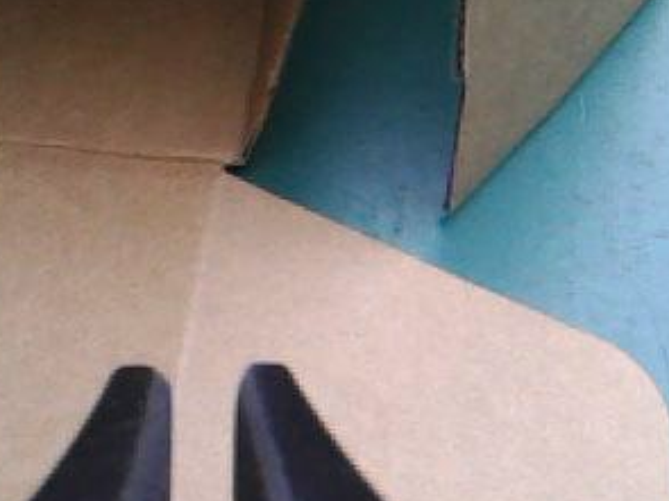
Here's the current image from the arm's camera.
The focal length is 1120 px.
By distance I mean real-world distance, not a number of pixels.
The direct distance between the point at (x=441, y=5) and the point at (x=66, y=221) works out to 11 cm.
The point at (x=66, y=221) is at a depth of 25 cm.
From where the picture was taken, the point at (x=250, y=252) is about 25 cm away.
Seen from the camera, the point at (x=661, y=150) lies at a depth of 27 cm.
